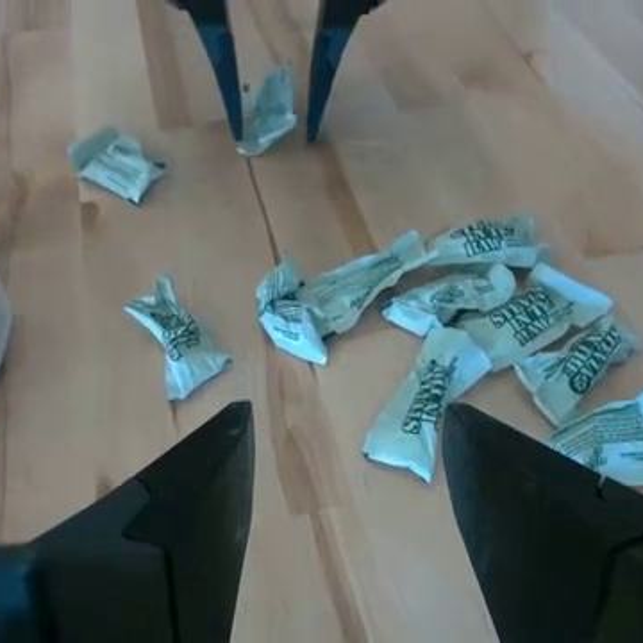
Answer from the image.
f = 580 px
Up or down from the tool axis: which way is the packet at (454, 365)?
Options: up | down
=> down
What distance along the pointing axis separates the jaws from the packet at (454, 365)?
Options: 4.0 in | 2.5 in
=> 4.0 in
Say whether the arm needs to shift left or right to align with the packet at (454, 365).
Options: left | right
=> right
